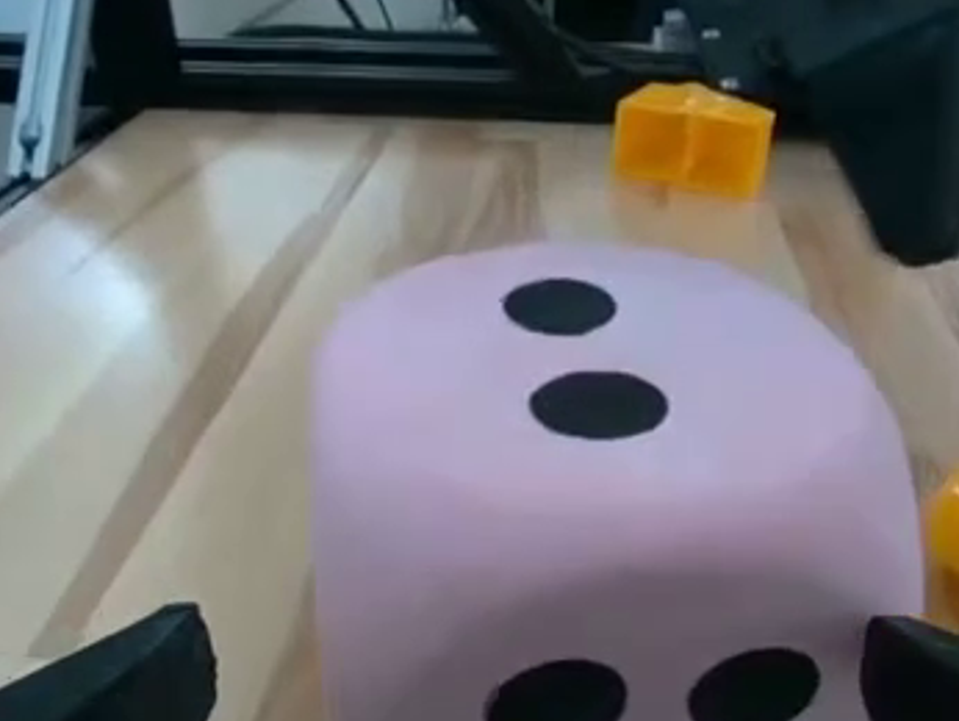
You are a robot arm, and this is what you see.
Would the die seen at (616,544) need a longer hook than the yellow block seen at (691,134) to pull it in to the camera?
no
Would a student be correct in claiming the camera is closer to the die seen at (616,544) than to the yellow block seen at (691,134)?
yes
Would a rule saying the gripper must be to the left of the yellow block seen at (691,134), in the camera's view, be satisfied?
yes
